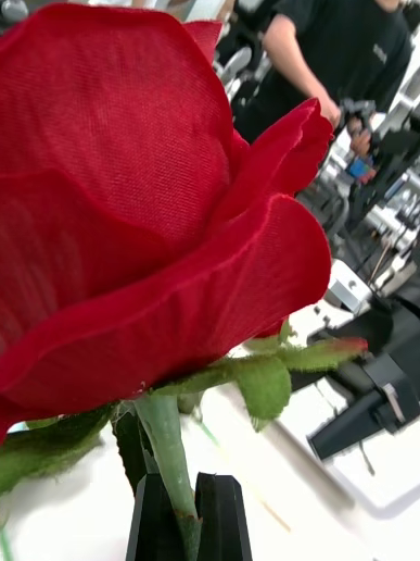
From where this photo was taken, how far away is the surface at (46,519)?
approximately 0.368 m
From where this photo was taken, how far away is the surface at (294,527)?
approximately 0.517 m
Can you tell how far the surface at (267,546) is from the camera?
approximately 0.476 m
In this image, which is closer: the surface at (330,500) or the surface at (102,478)?
the surface at (102,478)
